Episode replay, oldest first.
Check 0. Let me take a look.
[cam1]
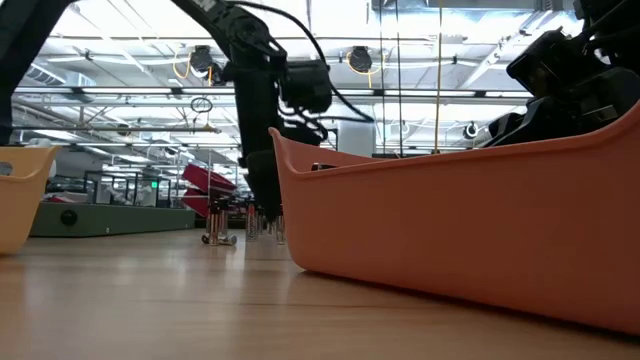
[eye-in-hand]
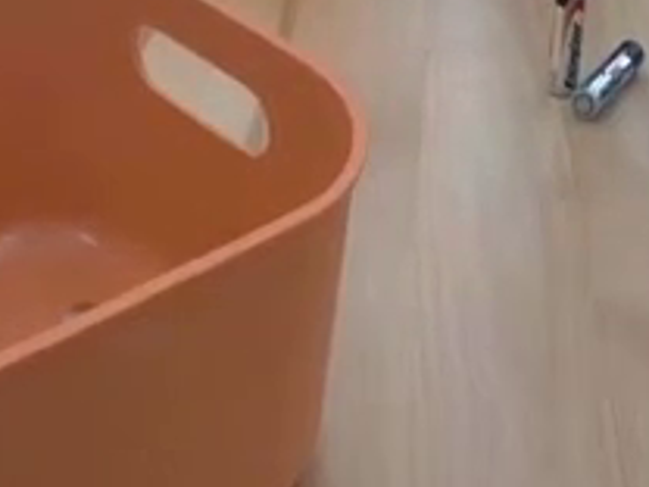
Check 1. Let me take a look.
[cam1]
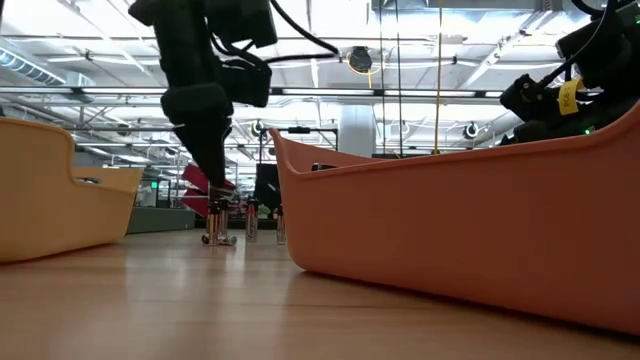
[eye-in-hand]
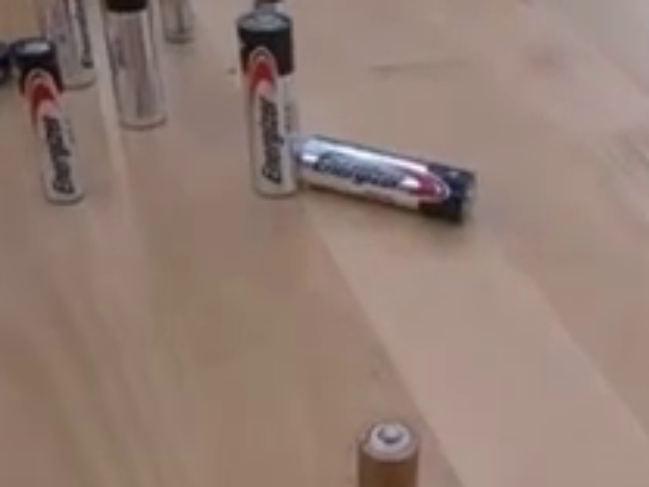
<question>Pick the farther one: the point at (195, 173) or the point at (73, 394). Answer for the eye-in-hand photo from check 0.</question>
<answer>The point at (195, 173)</answer>
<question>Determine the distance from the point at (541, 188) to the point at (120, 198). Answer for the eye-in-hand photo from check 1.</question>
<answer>About 121 mm</answer>
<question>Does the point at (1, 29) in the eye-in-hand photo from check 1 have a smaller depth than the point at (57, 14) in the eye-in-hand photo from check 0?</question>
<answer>No</answer>
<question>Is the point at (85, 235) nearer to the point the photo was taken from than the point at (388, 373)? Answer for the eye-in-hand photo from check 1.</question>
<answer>No</answer>
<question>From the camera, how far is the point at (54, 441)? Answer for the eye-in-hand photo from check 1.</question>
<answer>About 224 mm</answer>
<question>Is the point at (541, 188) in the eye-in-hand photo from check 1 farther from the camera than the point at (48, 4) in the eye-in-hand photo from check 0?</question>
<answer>Yes</answer>
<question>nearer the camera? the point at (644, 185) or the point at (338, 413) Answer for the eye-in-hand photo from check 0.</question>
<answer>The point at (338, 413)</answer>
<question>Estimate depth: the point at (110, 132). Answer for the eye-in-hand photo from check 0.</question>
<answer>About 258 mm</answer>
